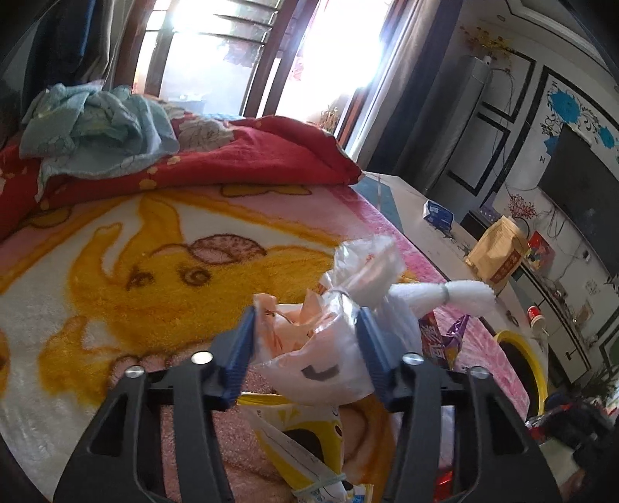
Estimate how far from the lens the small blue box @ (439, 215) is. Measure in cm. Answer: 95.6
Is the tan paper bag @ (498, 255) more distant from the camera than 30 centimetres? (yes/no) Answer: yes
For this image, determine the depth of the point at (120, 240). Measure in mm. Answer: 192
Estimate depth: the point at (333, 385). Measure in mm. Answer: 96
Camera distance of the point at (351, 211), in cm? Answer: 40.9
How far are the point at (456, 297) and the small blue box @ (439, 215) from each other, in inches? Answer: 35.7
